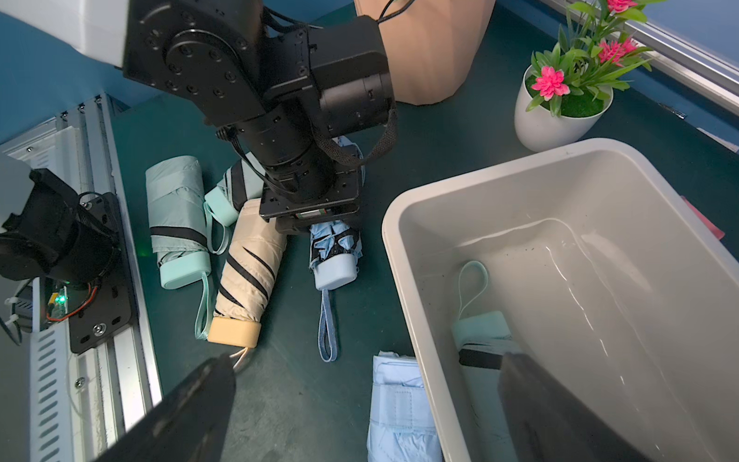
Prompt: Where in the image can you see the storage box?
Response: column 495, row 170

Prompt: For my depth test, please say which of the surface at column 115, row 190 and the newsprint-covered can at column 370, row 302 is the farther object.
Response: Not visible.

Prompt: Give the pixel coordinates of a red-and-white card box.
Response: No red-and-white card box in this image.

